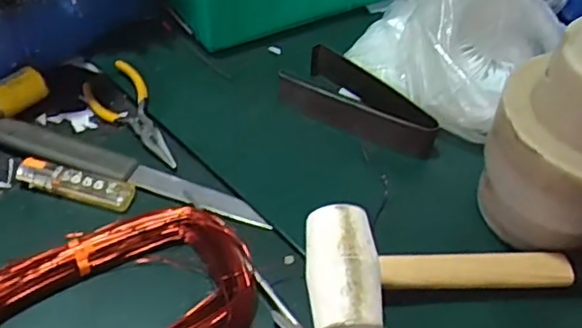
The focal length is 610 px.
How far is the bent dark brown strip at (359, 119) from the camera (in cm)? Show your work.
Opposite edges: (283, 71), (426, 158)
Actual span across the view ~ 13.9 cm
Span in pixels = sqrt((426 - 283)**2 + (158 - 71)**2) = 167 px
Depth = focal length * actual span / span in pixels = 610 * 13.9 / 167 = 50.8 cm
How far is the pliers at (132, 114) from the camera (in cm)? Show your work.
Opposite edges: (87, 80), (175, 169)
Actual span across the view ~ 10.1 cm
Span in pixels = sqrt((175 - 87)**2 + (169 - 80)**2) = 125 px
Depth = focal length * actual span / span in pixels = 610 * 10.1 / 125 = 49.3 cm
